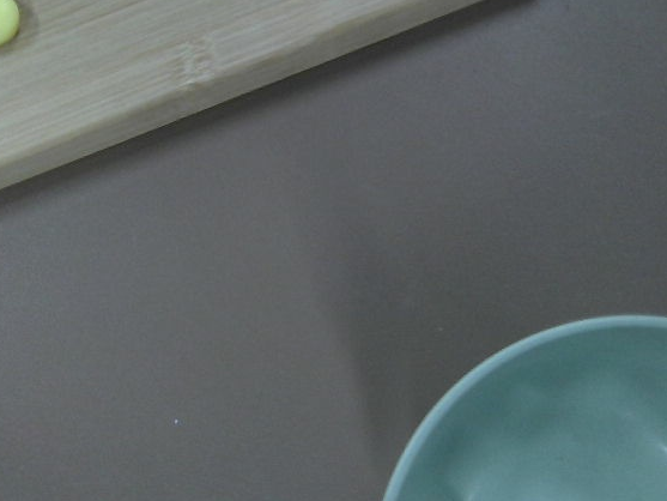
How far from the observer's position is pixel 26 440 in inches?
7.61

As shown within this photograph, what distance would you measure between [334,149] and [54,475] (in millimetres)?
154

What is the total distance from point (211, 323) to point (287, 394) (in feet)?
0.12

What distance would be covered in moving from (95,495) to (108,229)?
94 mm

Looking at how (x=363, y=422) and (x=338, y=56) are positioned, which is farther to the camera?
(x=338, y=56)

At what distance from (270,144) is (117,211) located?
6.3 cm

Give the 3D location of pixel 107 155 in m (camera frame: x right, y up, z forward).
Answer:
(-0.087, 0.036, 0.214)

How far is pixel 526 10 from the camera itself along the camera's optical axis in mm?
222

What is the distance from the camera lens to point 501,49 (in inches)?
8.61

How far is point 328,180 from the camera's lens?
21.0cm

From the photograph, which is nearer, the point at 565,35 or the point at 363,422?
the point at 363,422

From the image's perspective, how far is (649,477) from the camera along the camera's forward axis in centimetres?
18.1

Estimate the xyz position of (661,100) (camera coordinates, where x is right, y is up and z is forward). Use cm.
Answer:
(12.4, 5.7, 21.3)

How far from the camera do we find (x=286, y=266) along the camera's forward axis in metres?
0.20

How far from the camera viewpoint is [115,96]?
201 millimetres

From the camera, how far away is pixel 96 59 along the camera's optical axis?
20.4 centimetres

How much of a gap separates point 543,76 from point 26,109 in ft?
0.63

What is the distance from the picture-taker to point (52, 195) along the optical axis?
0.21m

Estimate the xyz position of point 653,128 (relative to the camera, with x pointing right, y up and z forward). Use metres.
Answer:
(0.120, 0.045, 0.210)

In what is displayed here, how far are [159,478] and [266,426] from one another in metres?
0.04
